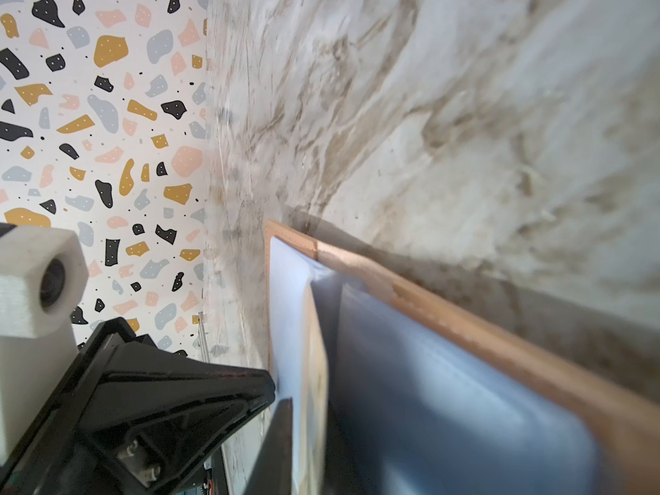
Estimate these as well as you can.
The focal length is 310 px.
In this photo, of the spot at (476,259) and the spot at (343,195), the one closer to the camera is the spot at (476,259).
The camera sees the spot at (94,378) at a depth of 0.14 m.
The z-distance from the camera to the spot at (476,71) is 0.06 m.
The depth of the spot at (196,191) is 0.61 m.
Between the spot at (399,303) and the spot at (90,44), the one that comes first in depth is the spot at (399,303).
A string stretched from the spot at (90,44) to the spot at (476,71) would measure 0.68 m.
